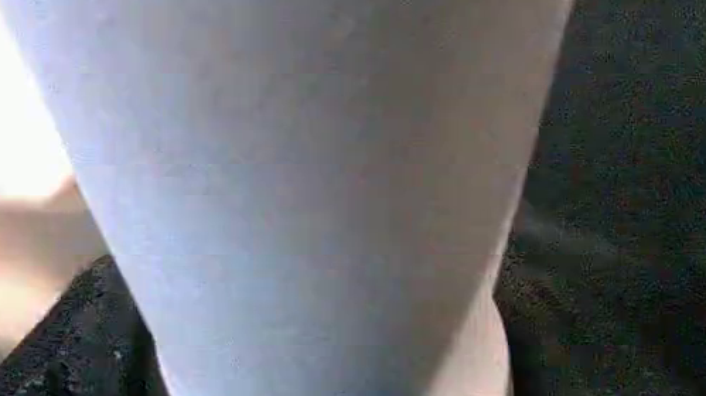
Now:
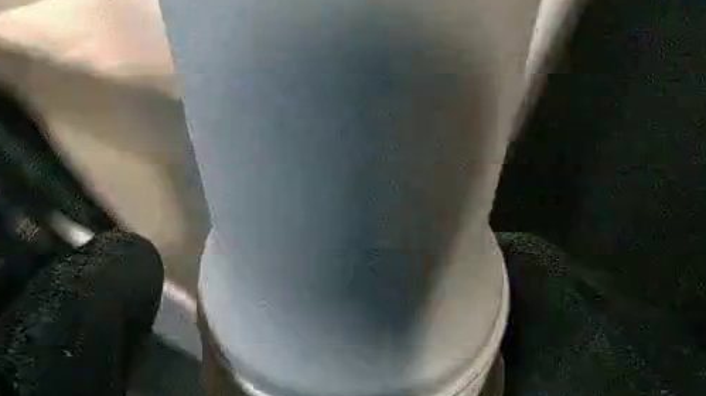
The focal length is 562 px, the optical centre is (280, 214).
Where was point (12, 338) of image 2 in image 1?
on the gripper
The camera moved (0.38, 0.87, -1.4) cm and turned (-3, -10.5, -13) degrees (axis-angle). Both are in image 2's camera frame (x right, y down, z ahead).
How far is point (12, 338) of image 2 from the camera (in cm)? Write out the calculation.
In image 1: it moves with the camera, so can't triangulate
Estimated depth: about 6.9 cm
